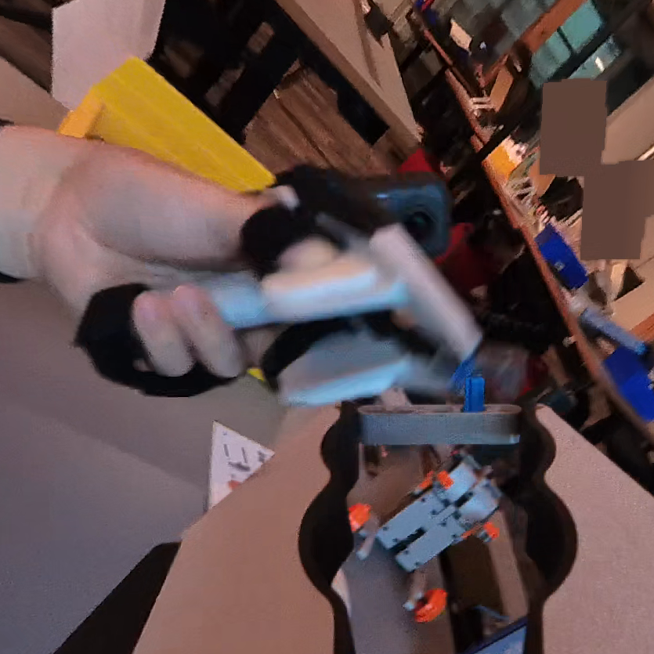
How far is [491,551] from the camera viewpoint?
754mm

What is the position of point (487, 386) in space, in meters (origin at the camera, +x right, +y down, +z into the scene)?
(0.078, 0.030, 0.290)

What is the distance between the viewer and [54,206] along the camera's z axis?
292mm

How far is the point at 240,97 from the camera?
6.106ft

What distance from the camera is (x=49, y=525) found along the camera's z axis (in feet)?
1.318

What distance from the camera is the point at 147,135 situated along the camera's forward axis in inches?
28.49

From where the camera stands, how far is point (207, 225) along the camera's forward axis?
0.272 m

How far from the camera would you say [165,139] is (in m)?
0.726

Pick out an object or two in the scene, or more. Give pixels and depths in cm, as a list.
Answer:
- grey beam (434, 427): 14.2 cm
- half-built grey-and-orange robot model (434, 515): 57.7 cm
- blue pin (475, 389): 14.8 cm
- yellow plastic bin (165, 124): 72.0 cm

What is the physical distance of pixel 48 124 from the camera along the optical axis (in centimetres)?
71.5
